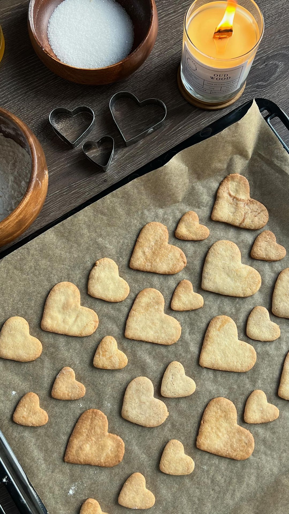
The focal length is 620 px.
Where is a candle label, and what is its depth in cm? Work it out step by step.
Location: (212, 75)
Endpoints: (182, 68), (242, 82)
Size in pixels = √((242 − 182)² + (82 − 68)²) = 62 px
Actual size ≈ 6.7 cm
Depth = focal length × actual size / size in pixels = 620 × 6.7 / 62 = 67.0 cm
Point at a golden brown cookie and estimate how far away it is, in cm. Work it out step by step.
Location: (156, 251)
Endpoints: (139, 235), (178, 272)
Size in pixels = √((178 − 139)² + (272 − 235)²) = 54 px
Actual size ≈ 6.1 cm
Depth = focal length × actual size / size in pixels = 620 × 6.1 / 54 = 70.0 cm
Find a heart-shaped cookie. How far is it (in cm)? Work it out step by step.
Location: (223, 431)
Endpoints: (207, 405), (242, 460)
Size in pixels = √((242 − 207)² + (460 − 405)²) = 65 px
Actual size ≈ 7.1 cm
Depth = focal length × actual size / size in pixels = 620 × 7.1 / 65 = 67.7 cm
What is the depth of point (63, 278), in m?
0.705
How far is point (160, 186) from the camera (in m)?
0.717
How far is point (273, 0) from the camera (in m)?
0.766
